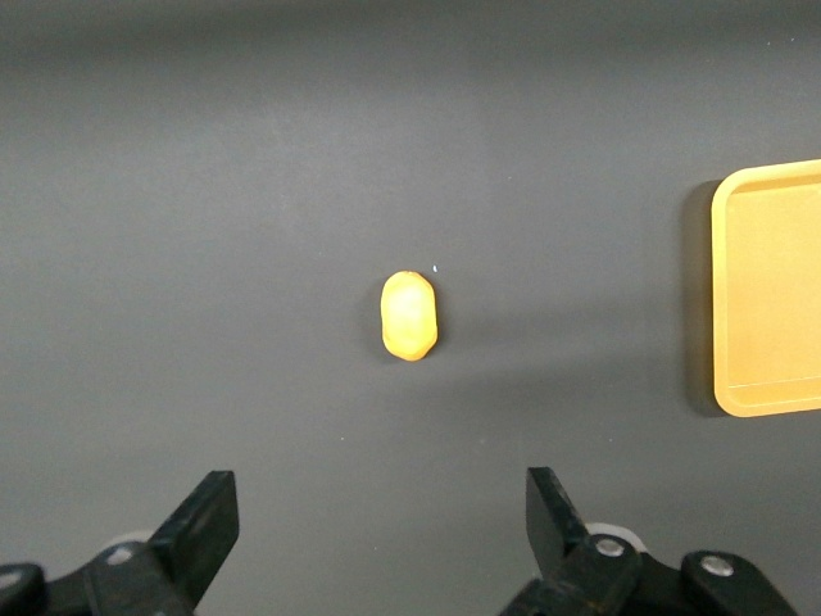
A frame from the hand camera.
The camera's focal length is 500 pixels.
Q: Quick one: is the potato at pixel (409, 316) under 8 centimetres wide?
A: Yes
